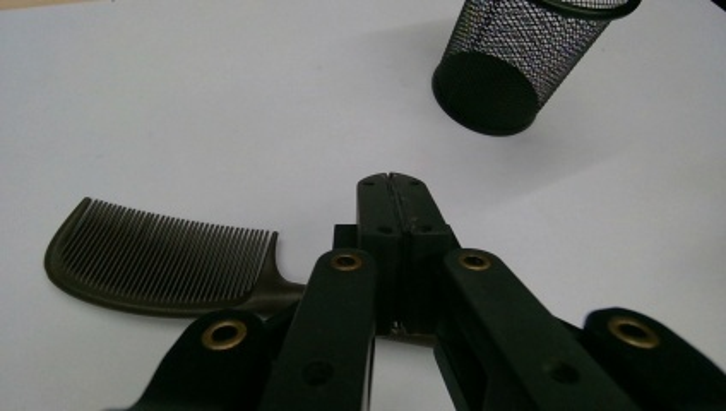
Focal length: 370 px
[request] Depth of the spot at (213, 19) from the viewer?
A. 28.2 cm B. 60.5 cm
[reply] A. 28.2 cm
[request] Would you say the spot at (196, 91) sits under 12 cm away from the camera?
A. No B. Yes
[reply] A. No
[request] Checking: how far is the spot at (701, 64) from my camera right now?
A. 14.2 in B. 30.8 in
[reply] A. 14.2 in
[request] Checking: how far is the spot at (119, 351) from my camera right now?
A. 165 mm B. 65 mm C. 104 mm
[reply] A. 165 mm
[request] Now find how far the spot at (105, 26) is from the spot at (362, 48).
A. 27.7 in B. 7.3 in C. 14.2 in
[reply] B. 7.3 in
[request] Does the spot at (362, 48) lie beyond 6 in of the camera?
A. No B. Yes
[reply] B. Yes
